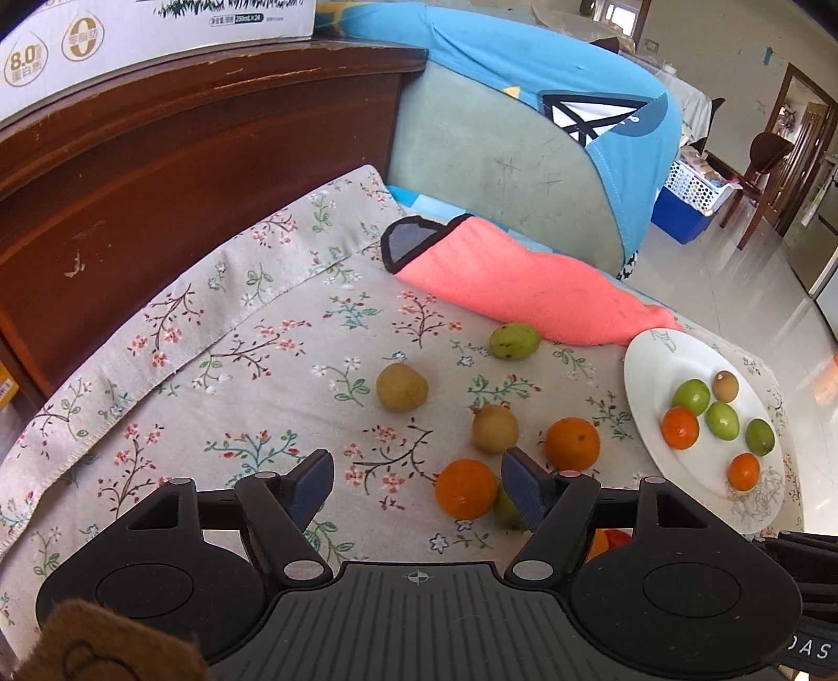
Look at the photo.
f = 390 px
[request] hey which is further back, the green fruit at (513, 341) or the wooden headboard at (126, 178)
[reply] The green fruit
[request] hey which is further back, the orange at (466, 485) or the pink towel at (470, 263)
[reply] The pink towel
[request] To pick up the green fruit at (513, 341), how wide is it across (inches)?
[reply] 1 inch
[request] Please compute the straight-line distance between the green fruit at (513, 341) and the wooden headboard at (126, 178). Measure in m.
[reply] 0.27 meters
